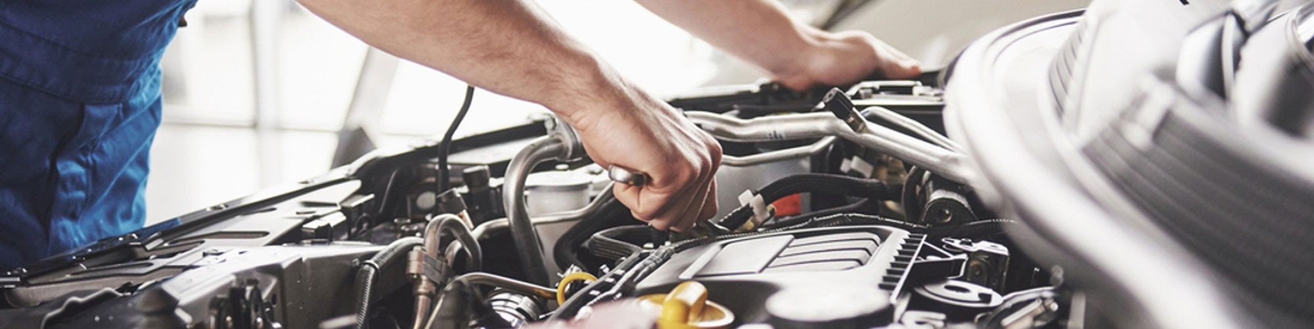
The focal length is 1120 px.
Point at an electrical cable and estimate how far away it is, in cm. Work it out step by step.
Pixel: (448, 139)
Endpoints: (437, 191), (468, 84)
Span in the image = √((468 - 437)² + (191 - 84)²) = 111 px
Actual span ≈ 12.6 cm
Depth = focal length × actual span / span in the image = 1120 × 12.6 / 111 = 127.1 cm
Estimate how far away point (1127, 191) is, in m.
0.63
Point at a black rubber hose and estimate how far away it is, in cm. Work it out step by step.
Pixel: (811, 187)
Endpoints: (716, 220), (884, 183)
Span in the image = √((884 - 716)² + (220 - 183)²) = 172 px
Actual span ≈ 18.4 cm
Depth = focal length × actual span / span in the image = 1120 × 18.4 / 172 = 119.8 cm
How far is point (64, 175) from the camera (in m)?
1.28
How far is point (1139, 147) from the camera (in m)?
0.63
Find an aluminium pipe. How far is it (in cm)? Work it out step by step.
Pixel: (842, 130)
Endpoints: (684, 112), (968, 159)
Span in the image = √((968 - 684)² + (159 - 112)²) = 288 px
Actual span ≈ 28.8 cm
Depth = focal length × actual span / span in the image = 1120 × 28.8 / 288 = 112.0 cm
